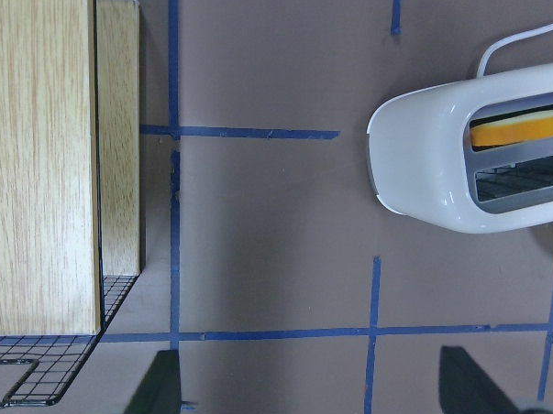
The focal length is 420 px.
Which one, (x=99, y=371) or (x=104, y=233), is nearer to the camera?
(x=104, y=233)

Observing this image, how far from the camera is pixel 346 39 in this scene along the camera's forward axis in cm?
47.1

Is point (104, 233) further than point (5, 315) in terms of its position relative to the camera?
Yes

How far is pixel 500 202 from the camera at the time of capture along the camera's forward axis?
0.354 m

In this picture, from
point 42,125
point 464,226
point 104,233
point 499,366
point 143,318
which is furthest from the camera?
point 499,366

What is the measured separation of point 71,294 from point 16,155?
10.4cm

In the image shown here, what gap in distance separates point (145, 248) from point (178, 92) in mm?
178

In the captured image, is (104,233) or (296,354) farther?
(296,354)

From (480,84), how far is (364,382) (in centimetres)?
38.6

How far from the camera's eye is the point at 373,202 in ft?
1.656

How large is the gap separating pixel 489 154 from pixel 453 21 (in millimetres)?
218

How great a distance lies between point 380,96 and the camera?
0.485 metres

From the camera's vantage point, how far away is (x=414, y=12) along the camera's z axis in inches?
18.72

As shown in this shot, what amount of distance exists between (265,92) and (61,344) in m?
0.362

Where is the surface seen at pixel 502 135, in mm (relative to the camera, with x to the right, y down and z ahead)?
(180, -57, 338)

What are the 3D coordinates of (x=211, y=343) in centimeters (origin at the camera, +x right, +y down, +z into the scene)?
(-7.8, 16.4, 50.7)

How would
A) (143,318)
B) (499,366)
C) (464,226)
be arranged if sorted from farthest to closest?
(499,366) → (143,318) → (464,226)

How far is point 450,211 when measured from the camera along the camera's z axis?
34.6 centimetres

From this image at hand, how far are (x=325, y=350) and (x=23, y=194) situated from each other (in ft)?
1.251

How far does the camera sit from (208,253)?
489 millimetres

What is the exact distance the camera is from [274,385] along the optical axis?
1.723ft

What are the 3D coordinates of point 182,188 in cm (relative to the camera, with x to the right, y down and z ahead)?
(-10.6, -2.1, 47.3)

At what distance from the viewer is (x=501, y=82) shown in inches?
12.80
